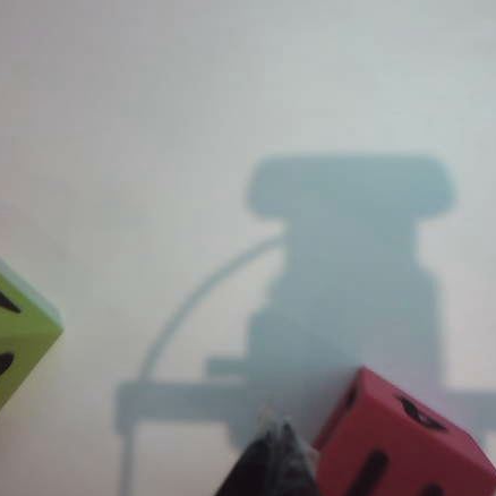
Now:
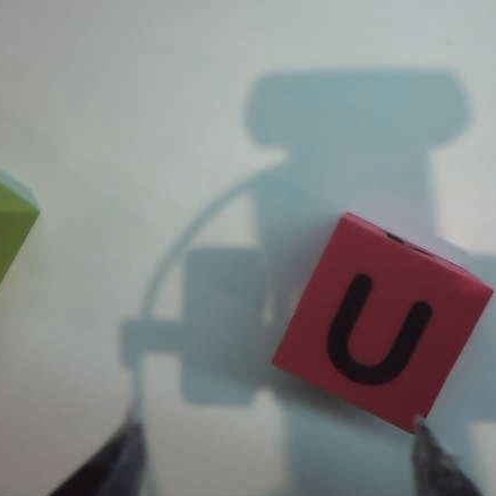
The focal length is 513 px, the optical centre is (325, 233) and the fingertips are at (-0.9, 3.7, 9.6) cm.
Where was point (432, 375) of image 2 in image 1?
out of view
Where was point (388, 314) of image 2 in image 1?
[401, 493]
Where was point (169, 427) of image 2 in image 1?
out of view
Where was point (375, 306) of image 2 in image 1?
[389, 485]
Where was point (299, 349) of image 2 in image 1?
out of view
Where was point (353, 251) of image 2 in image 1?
[370, 425]
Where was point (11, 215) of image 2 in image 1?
[36, 336]
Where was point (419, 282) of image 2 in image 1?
[432, 465]
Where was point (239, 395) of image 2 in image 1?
out of view
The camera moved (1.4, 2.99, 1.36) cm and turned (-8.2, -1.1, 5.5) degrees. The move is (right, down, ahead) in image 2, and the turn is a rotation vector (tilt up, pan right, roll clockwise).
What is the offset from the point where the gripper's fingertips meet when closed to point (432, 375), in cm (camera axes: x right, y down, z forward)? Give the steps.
Match in image 1: out of view, so can't triangulate
Depth ≈ 15.7 cm
Right of the camera = (x - centre x) · depth / focal length = (432 - 325) · 15.7 / 513 = 3.3 cm
Down from the camera = (y - centre y) · depth / focal length = (375 - 233) · 15.7 / 513 = 4.3 cm
From the fingertips = (right, down, depth) - fingertips = (3.3, 4.3, 15.7) - (-0.9, 3.7, 9.6) = (4.2, 0.6, 6.1) cm
Between the fingers? no
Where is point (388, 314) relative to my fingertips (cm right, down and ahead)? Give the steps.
Match in image 1: (401, 493)
Lens distortion: small
Corrected for the turn = (401, 493) rotated by (8.2, 1.1, -5.5) degrees = (426, 399)
Disparity in y = 399 - 314 = 85 px
Pixels from centre = 399 - 233 = 166 px
Depth = (focal length · move down - pixels from centre · move ahead) / disparity = (513 · 2.99 - 166 · 1.36) / 85 = (1533.87 - 225.76) / 85 = 1308.11 / 85 = 15.4 cm
Right of the camera = (x - centre x) · depth / focal length = (388 - 325) · 15.4 / 513 = 1.9 cm
Down from the camera = (y - centre y) · depth / focal length = (314 - 233) · 15.4 / 513 = 2.4 cm
From the fingertips = (right, down, depth) - fingertips = (1.9, 2.4, 15.4) - (-0.9, 3.7, 9.6) = (2.8, -1.3, 5.8) cm
Between the fingers? no
